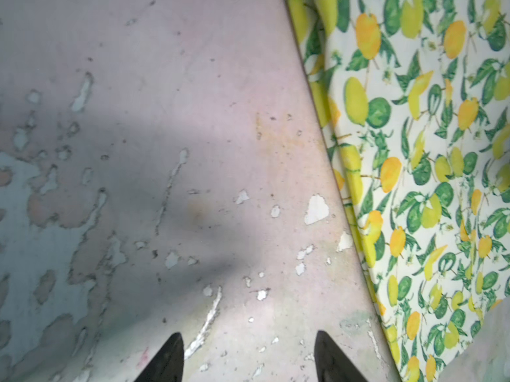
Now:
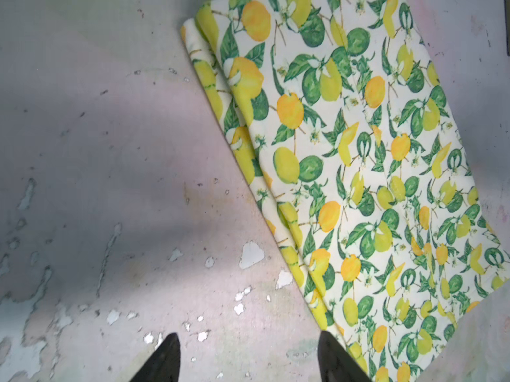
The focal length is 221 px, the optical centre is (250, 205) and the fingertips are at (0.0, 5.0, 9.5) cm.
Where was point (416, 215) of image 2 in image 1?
[469, 197]
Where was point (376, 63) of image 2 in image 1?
[462, 4]
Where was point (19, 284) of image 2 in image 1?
[68, 206]
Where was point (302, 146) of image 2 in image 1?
[374, 83]
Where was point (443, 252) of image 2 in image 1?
[486, 245]
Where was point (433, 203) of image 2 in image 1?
[487, 188]
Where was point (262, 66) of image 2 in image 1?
out of view
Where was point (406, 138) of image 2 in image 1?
[474, 104]
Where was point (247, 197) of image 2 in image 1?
[318, 143]
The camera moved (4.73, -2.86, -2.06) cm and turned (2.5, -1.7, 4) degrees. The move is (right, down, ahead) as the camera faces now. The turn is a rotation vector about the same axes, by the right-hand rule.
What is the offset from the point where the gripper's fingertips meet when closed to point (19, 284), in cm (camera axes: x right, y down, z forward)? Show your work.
Match in image 1: (68, 206)
Lens distortion: small
Corrected for the turn = (68, 206) rotated by (-2.5, 1.7, -4) degrees = (79, 228)
Shift in x = 79 - 19 = 60 px
Pixels from centre = 79 - 250 = -171 px
Depth = (focal length * move right - pixels from centre * move ahead) / shift = (221 * 4.73 - (-171) * (-2.06)) / 60 = (1045.33 - 352.26) / 60 = 693.07 / 60 = 11.6 cm
Right of the camera: about -12.2 cm
Down from the camera: about 3.9 cm
Offset = (right, down, depth) - fingertips = (-12.2, 3.9, 11.6) - (0.0, 5.0, 9.5) = (-12.2, -1.1, 2.1) cm
Would closing now pinch that exact spot? no
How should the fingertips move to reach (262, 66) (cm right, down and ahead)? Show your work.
Match in image 1: out of view, so can't triangulate
Depth by eye: about 14.1 cm
Right of the camera: about 0.8 cm
Down from the camera: about -8.3 cm
Offset = (right, down, depth) - fingertips = (0.8, -8.3, 14.1) - (0.0, 5.0, 9.5) = (0.8, -13.3, 4.6) cm
Would closing now pinch that exact spot? no
